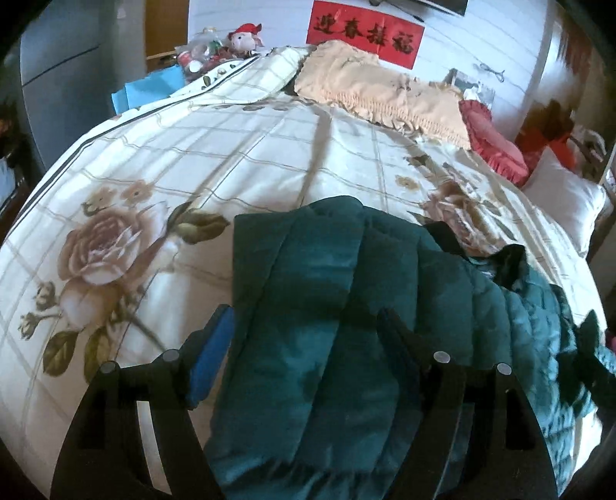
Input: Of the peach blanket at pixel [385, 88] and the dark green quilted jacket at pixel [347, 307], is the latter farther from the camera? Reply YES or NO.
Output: NO
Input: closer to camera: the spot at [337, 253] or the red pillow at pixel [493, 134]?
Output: Going with the spot at [337, 253].
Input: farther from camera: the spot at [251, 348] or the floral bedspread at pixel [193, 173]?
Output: The floral bedspread at pixel [193, 173] is further away.
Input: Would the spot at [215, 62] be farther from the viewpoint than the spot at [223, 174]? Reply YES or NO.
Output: YES
